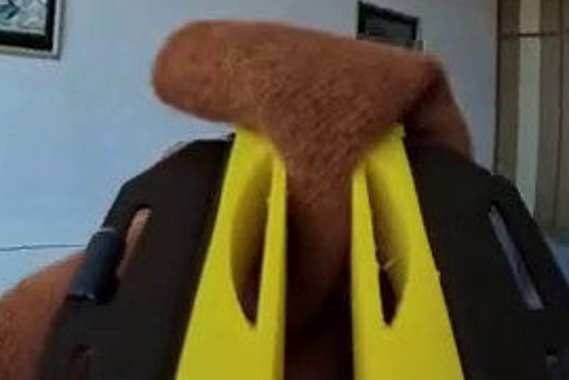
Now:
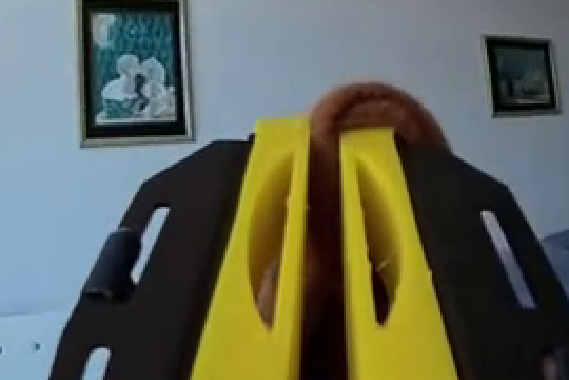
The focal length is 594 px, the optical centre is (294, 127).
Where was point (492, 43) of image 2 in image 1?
[364, 10]
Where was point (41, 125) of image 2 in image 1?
out of view
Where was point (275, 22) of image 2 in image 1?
out of view
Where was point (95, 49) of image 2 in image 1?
out of view
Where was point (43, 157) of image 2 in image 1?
out of view
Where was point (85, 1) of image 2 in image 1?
out of view
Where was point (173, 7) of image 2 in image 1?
out of view
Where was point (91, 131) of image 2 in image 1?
out of view
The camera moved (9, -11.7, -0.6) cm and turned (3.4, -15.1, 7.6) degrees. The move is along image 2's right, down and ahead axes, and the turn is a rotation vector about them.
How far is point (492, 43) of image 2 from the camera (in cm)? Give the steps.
Match in image 1: (364, 10)
Lens distortion: too large to triangulate
Depth by eye ≈ 358.8 cm
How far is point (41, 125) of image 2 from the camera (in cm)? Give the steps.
Match in image 1: out of view, so can't triangulate
Depth by eye ≈ 240.6 cm
